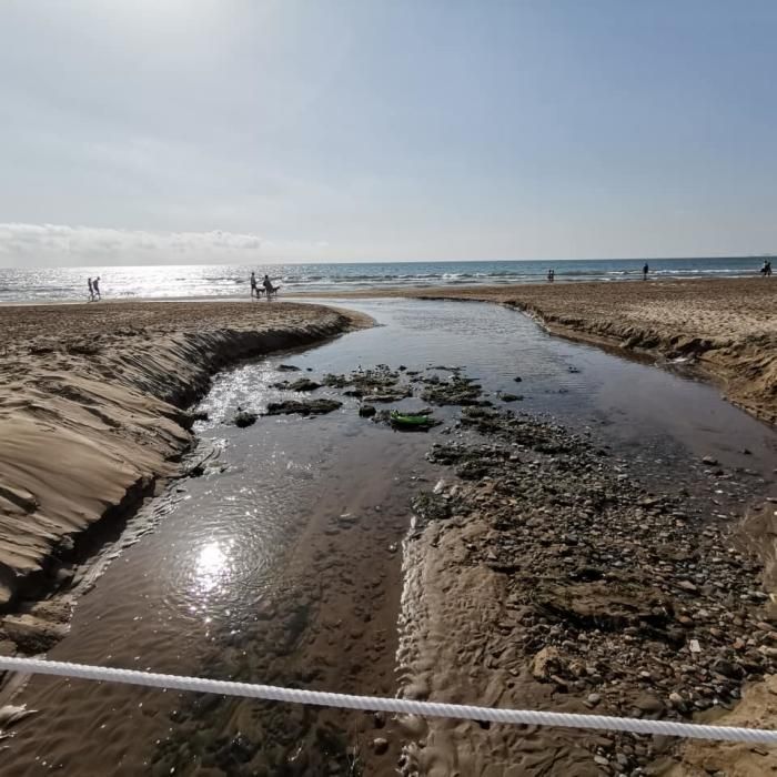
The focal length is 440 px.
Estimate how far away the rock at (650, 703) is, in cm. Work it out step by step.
Edges: (632, 705), (664, 705)
True size ~ 29.4 cm
Size in pixels = 664 - 632 = 32 px
Distance = focal length * true size / size in pixels = 440 * 29.4 / 32 = 404.2 cm
